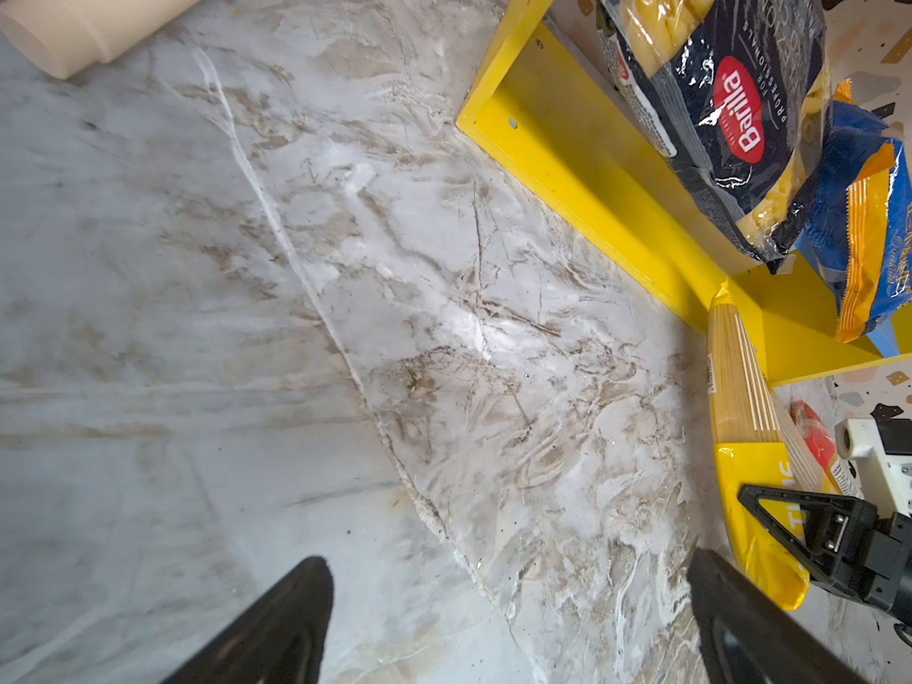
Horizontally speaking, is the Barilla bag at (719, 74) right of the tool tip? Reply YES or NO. YES.
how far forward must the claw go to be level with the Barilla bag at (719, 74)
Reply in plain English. In the pointing direction, the distance still to close between the jaws and the Barilla bag at (719, 74) is 18.4 centimeters.
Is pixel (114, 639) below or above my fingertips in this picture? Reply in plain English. In the picture, pixel (114, 639) is below the fingertips.
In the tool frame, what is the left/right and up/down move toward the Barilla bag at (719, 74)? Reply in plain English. To line the gripper up with the Barilla bag at (719, 74) in its own frame, it should move 11.3 centimeters to the right and 12.3 centimeters up.
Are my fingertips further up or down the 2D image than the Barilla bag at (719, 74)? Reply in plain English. The fingertips are further down in the 2D image.
